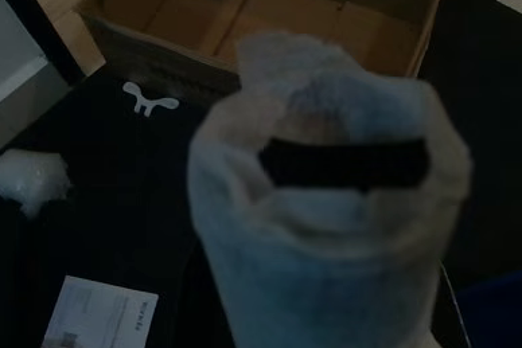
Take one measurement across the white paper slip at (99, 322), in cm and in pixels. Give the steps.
True size ≈ 12.3 cm
Edges: (54, 311), (147, 334)
Size in pixels = √((147 - 54)² + (334 - 311)²) = 96 px
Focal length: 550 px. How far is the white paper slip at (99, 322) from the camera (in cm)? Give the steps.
Distance = focal length × true size / size in pixels = 550 × 12.3 / 96 = 70.5 cm
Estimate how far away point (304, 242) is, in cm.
10.3
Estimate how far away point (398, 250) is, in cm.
10.4
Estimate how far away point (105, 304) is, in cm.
67.9
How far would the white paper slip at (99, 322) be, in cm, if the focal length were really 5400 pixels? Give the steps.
Distance = focal length × true size / size in pixels = 5400 × 12.3 / 96 = 691.9 cm
